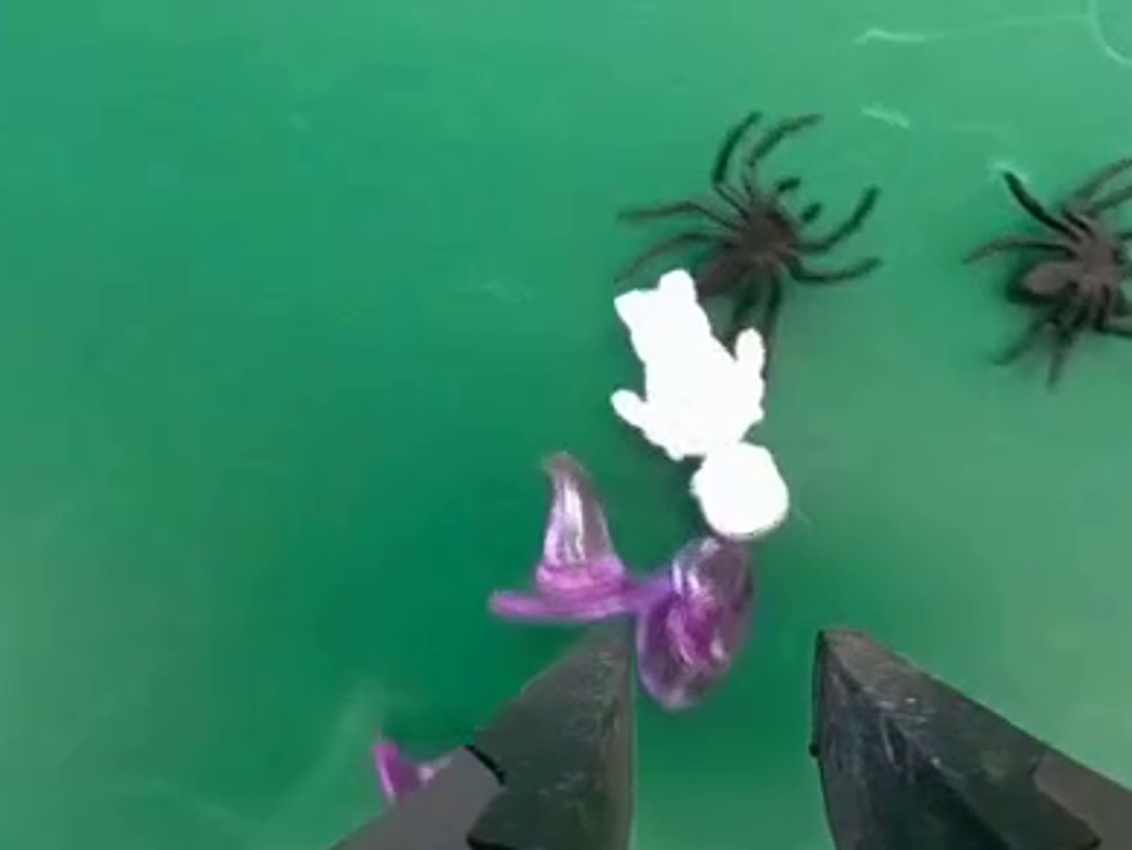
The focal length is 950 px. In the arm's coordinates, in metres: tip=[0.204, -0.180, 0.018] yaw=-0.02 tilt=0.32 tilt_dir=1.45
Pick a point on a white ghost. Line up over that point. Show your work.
White ghost: at (696, 408)
Spot straight below the gripper: (724, 646)
Gap right in the image ~ -0.005 m
Gap up in the image ~ 0.033 m
Image right, in the arm's axes = (cos(yaw), sin(yaw)) = (cos(-0.02), sin(-0.02)) = (1.000, -0.020)
Image up, in the arm's axes = (-sin(yaw), cos(yaw)) = (0.020, 1.000)
Move = gap right * image right + gap up * image up = -0.005 * (1.000, -0.020) + 0.033 * (0.020, 1.000) = (-0.004, 0.033) m
New position = tip + move = (0.204, -0.180) + (-0.004, 0.033) = (0.200, -0.147) m
Length of the move = sqrt((-0.004)**2 + 0.033**2) = 0.033 m
Lined up already (within 0.02 m)? 0.033 >= 0.02, so no
